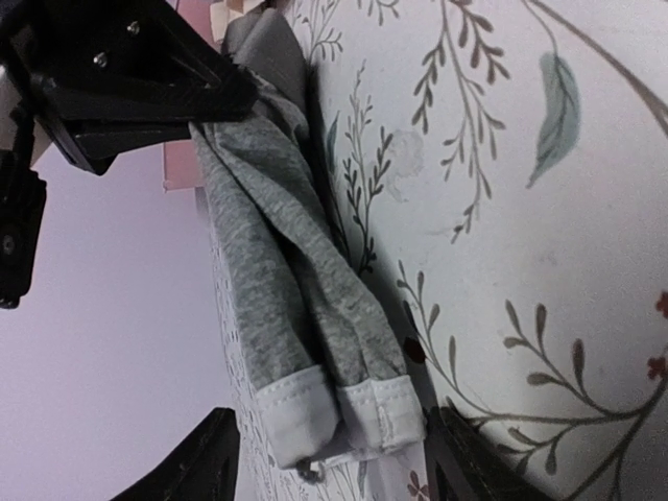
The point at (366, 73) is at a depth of 0.120 meters.
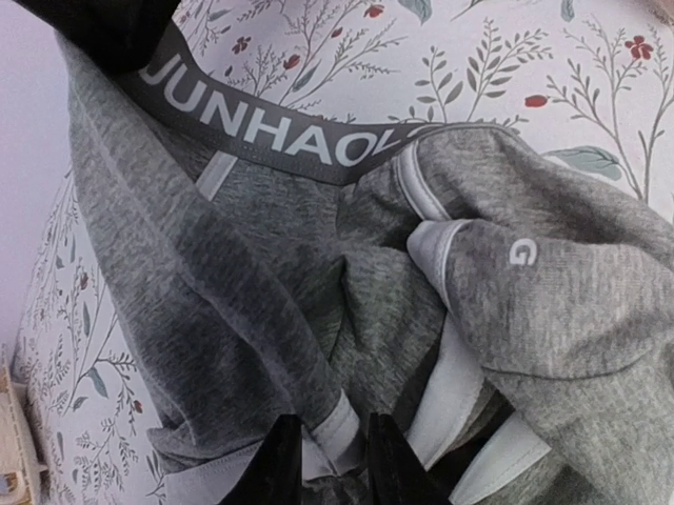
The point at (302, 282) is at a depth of 0.121 meters.
